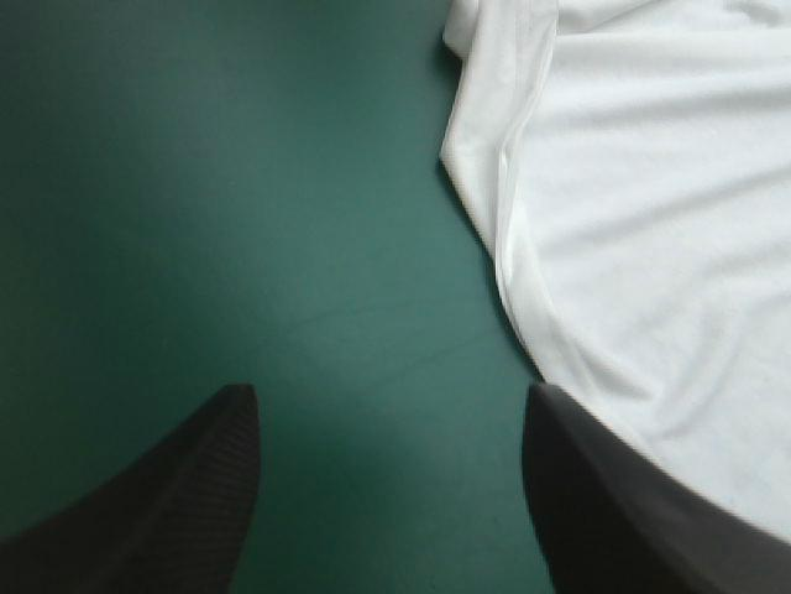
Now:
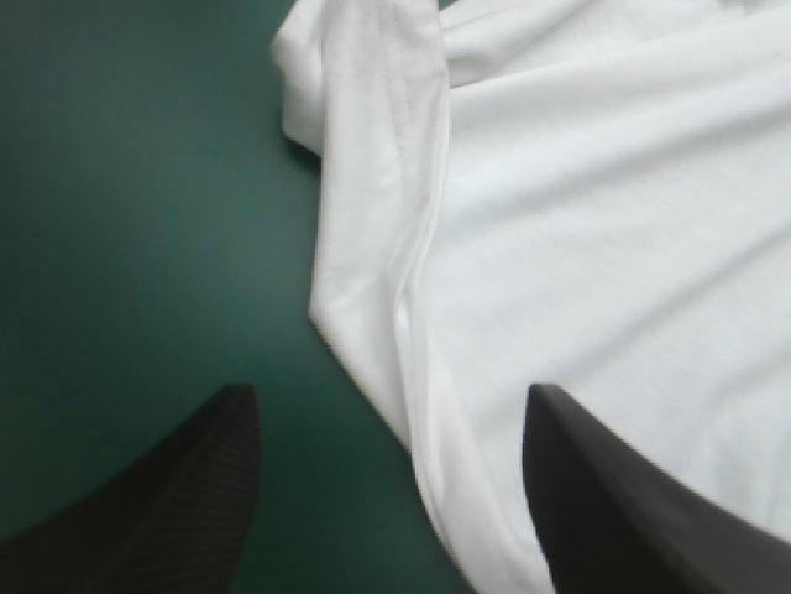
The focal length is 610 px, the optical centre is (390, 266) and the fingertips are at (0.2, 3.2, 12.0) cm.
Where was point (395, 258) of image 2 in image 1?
[503, 130]
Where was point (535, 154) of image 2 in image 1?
[606, 89]
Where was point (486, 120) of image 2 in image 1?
[575, 62]
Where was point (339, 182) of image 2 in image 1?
[477, 66]
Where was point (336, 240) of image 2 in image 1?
[469, 105]
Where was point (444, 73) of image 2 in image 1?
[556, 14]
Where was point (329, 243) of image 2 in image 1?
[464, 105]
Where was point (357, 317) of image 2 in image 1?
[472, 162]
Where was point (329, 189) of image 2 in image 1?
[469, 74]
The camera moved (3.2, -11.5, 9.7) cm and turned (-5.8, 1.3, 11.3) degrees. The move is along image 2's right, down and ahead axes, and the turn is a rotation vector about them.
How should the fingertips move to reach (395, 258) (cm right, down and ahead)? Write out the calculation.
In image 1: (503, 130)
Lens distortion: small
Without the rotation = (503, 130) rotated by (5.8, -1.3, -11.3) degrees = (456, 46)
Parallax in y = 46 - 258 = -212 px
Pixels from centre = 46 - 266 = -220 px
Depth = (focal length * move down - pixels from centre * move ahead) / parallax = (610 * (-11.5) - (-220) * 9.7) / (-212) = (-7015 - (-2134)) / (-212) = -4881 / (-212) = 23.0 cm
Right of the camera = (x - centre x) * depth / focal length = (395 - 390) * 23.0 / 610 = 0.2 cm
Down from the camera = (y - centre y) * depth / focal length = (258 - 266) * 23.0 / 610 = -0.3 cm
Offset = (right, down, depth) - fingertips = (0.2, -0.3, 23.0) - (0.2, 3.2, 12.0) = (0.0, -3.5, 11.0) cm
If I closed now, would that point be between the fingertips? no
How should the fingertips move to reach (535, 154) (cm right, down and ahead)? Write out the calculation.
In image 1: (606, 89)
Lens distortion: small
Without the rotation = (606, 89) rotated by (5.8, -1.3, -11.3) degrees = (553, -18)
Parallax in y = -18 - 154 = -172 px
Pixels from centre = -18 - 266 = -284 px
Depth = (focal length * move down - pixels from centre * move ahead) / parallax = (610 * (-11.5) - (-284) * 9.7) / (-172) = (-7015 - (-2754.8)) / (-172) = -4260.2 / (-172) = 24.8 cm
Right of the camera = (x - centre x) * depth / focal length = (535 - 390) * 24.8 / 610 = 5.9 cm
Down from the camera = (y - centre y) * depth / focal length = (154 - 266) * 24.8 / 610 = -4.6 cm
Offset = (right, down, depth) - fingertips = (5.9, -4.6, 24.8) - (0.2, 3.2, 12.0) = (5.7, -7.8, 12.8) cm
If I closed now, would that point be between the fingertips? no
